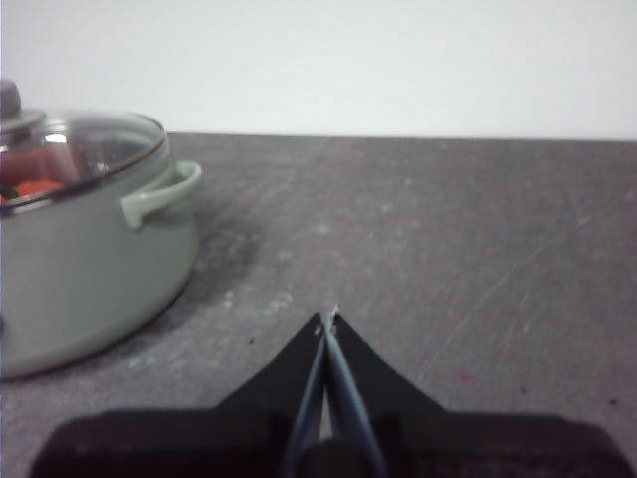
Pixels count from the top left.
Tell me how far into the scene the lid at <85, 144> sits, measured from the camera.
The depth is 43.5 cm.
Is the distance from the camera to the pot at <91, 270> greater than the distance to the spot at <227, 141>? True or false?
false
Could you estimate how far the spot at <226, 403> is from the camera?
Maybe 8.2 cm.
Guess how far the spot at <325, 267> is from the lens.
43.7 cm or so.
